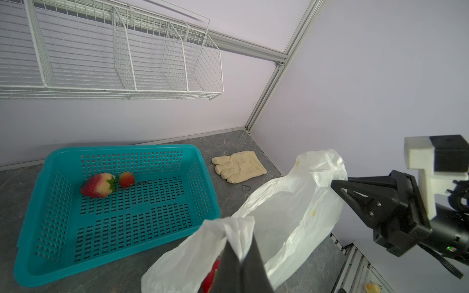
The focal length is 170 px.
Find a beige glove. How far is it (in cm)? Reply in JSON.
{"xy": [238, 167], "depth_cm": 72.0}
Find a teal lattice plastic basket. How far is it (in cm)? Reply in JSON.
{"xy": [51, 215], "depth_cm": 32.9}
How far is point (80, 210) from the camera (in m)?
0.405
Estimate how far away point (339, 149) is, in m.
0.687
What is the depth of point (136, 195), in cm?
48.1
